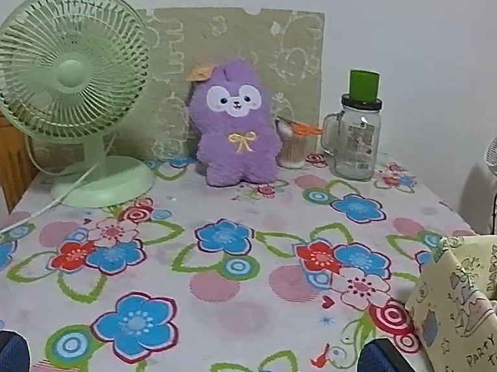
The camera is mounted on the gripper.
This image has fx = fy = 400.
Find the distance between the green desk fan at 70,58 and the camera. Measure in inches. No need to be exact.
17 in
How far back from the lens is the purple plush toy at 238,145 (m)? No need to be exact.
0.61 m
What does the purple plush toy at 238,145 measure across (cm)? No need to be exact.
12 cm
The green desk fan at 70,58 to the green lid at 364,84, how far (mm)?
449 mm
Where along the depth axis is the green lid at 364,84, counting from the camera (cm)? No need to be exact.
57 cm
